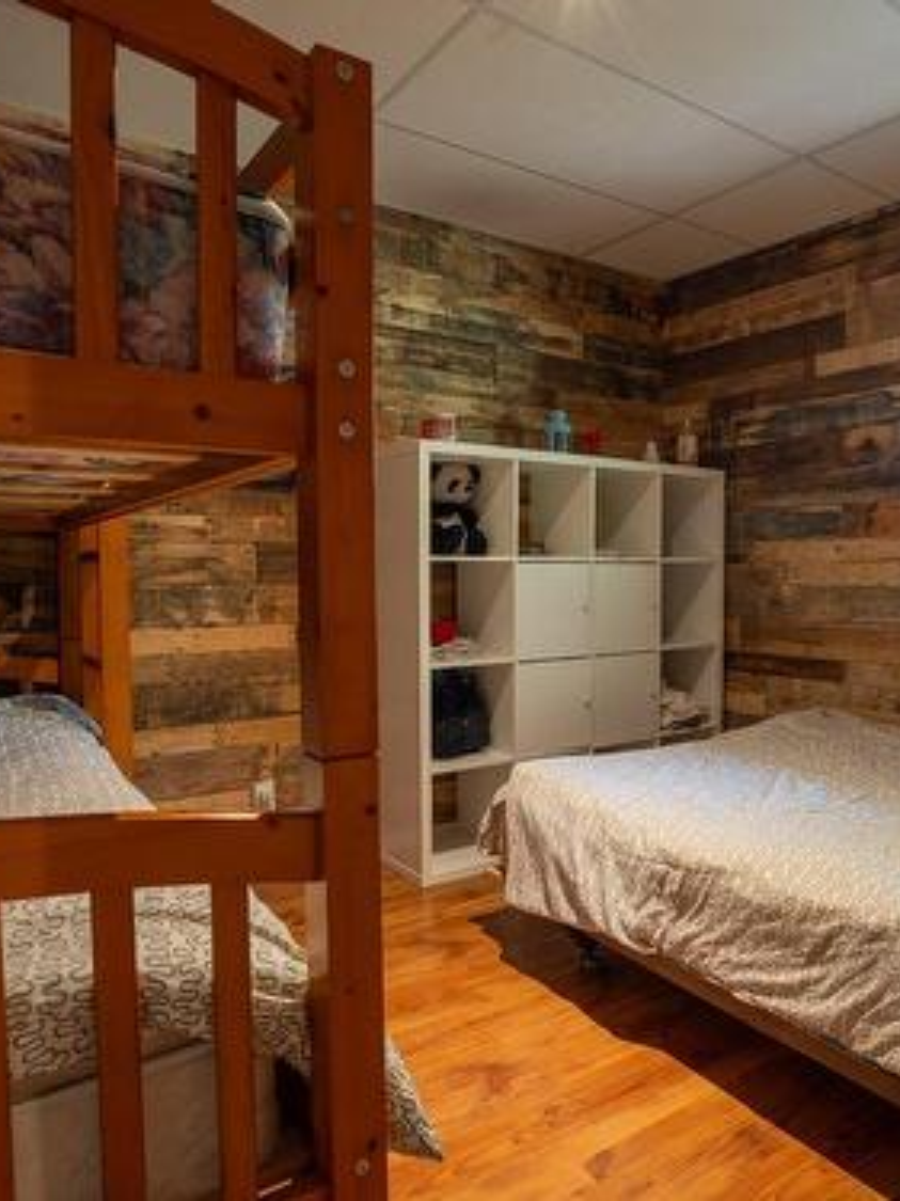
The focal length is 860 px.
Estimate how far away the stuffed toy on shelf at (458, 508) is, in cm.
308.0
